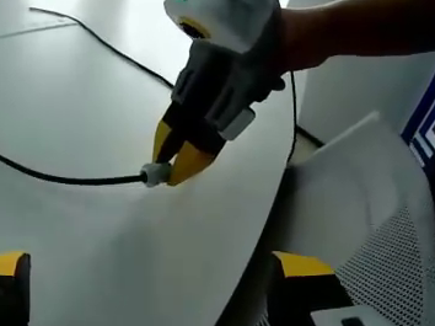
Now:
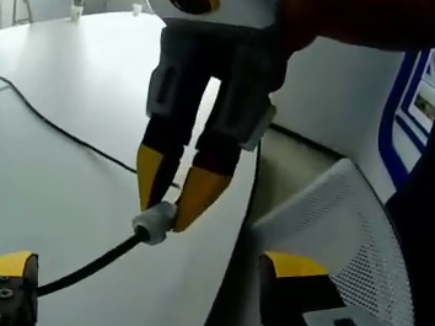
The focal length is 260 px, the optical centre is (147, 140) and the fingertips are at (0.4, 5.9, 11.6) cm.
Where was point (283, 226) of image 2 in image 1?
[326, 164]
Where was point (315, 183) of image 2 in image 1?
[353, 129]
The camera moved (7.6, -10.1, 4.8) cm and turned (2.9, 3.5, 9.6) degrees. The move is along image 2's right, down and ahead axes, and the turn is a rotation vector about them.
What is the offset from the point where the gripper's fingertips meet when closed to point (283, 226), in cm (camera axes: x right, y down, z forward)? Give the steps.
Match in image 1: (326, 164)
Lens distortion: too large to triangulate
Depth ≈ 28.6 cm
Right of the camera ≈ 17.3 cm
Down from the camera ≈ 11.0 cm
Offset = (right, down, depth) - fingertips = (17.3, 11.0, 28.6) - (0.4, 5.9, 11.6) = (16.9, 5.1, 17.0) cm
Would the fingertips close on that exact spot? no
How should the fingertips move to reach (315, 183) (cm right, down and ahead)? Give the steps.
Match in image 1: (353, 129)
Lens distortion: too large to triangulate
Depth ≈ 26.5 cm
Right of the camera ≈ 20.3 cm
Down from the camera ≈ 5.2 cm
Offset = (right, down, depth) - fingertips = (20.3, 5.2, 26.5) - (0.4, 5.9, 11.6) = (19.9, -0.7, 14.9) cm
Would the fingertips close on that exact spot? no
